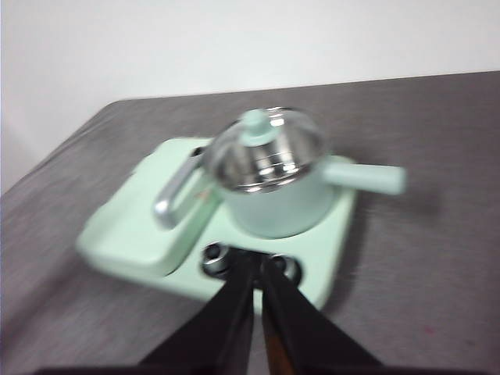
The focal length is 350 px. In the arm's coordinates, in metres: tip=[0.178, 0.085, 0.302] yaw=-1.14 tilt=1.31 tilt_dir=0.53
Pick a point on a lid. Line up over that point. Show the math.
Lid: pixel (271, 146)
Going straight down, the gripper lands: below the picture
Offset right in the picture ≈ -0.023 m
Offset up in the picture ≈ 0.295 m
Picture right, in the arm's axes = (cos(yaw), sin(yaw)) = (cos(-1.14), sin(-1.14)) = (0.418, -0.909)
Picture up, in the arm's axes = (-sin(yaw), cos(yaw)) = (0.909, 0.418)
Move = offset right * picture right + offset up * picture up = -0.023 * (0.418, -0.909) + 0.295 * (0.909, 0.418) = (0.259, 0.144) m
Target = tip + move = (0.178, 0.085) + (0.259, 0.144) = (0.437, 0.229) m
Length of the move = sqrt(0.259^2 + 0.144^2) = 0.296 m
Already lined up (within 0.02 m)? 0.296 >= 0.02, so no
